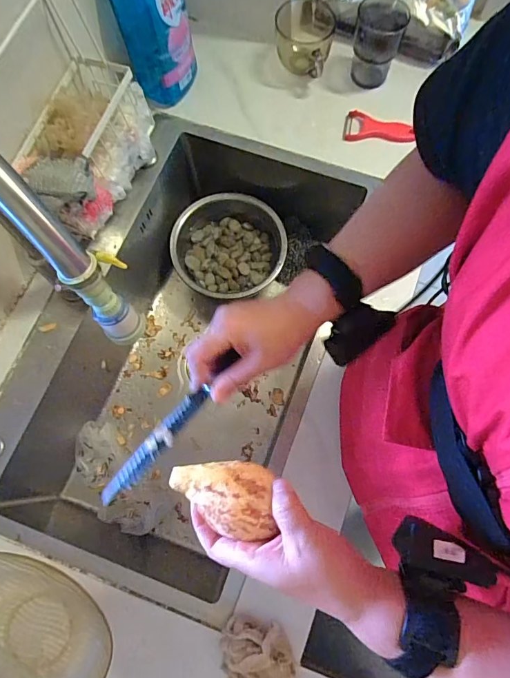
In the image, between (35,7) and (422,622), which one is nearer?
(422,622)

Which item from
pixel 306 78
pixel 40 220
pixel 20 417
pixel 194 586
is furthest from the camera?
pixel 306 78

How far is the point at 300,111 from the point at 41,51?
422 mm

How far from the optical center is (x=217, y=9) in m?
0.808

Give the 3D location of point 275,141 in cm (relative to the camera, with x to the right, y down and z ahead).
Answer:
(4.1, -34.8, 77.0)

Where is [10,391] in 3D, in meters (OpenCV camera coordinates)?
(-0.369, 0.086, 0.625)

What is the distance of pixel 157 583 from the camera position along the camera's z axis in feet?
1.753

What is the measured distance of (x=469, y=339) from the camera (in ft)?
0.825

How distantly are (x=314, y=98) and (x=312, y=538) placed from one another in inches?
30.74

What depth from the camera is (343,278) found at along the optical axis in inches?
15.12

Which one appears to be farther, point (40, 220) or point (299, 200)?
point (299, 200)

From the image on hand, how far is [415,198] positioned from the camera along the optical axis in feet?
1.179

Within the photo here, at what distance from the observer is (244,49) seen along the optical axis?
83.8 centimetres

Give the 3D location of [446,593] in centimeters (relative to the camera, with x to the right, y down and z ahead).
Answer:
(13.7, 18.4, 26.8)

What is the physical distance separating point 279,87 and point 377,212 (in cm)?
54.8

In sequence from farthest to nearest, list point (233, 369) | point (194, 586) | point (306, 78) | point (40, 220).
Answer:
point (306, 78) > point (194, 586) > point (233, 369) > point (40, 220)

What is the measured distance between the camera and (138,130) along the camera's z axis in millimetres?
673

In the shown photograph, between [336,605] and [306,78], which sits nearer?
[336,605]

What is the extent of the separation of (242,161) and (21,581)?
762 mm

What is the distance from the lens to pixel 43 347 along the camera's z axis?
653 mm

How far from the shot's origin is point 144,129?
0.684 metres

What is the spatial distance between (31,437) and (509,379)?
28.91 inches

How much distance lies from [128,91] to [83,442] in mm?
584
